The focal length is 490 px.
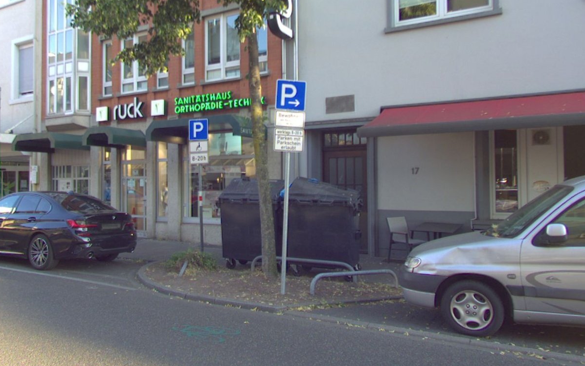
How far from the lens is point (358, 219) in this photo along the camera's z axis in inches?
318

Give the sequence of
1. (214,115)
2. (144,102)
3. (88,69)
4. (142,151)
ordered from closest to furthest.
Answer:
(214,115) < (144,102) < (88,69) < (142,151)

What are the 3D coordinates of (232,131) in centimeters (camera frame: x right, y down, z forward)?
(-151, -123, 1203)

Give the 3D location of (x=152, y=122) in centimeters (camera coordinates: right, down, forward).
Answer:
(-331, -139, 1119)

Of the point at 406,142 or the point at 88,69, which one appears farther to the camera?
the point at 88,69

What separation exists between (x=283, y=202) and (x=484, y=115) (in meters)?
3.36

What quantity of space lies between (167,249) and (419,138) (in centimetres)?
612

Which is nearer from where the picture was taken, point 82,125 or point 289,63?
point 289,63

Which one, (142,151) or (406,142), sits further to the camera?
(142,151)

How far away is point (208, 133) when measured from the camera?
9.84m

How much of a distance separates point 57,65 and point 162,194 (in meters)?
5.36

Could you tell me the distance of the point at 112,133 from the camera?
11.8 m

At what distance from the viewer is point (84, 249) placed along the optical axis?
803 cm

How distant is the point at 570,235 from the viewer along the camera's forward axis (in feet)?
16.4

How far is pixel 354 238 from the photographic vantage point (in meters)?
8.11

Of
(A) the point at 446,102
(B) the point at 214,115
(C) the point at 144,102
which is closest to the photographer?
(A) the point at 446,102

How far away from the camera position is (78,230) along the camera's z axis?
8.01 metres

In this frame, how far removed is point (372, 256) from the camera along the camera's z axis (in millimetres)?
10545

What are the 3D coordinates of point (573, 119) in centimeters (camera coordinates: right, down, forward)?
(381, -86, 742)

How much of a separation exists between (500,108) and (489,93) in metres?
1.24

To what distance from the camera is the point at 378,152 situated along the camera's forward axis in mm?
10466

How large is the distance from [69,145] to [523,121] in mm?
11162

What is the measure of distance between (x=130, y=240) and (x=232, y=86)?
473 centimetres
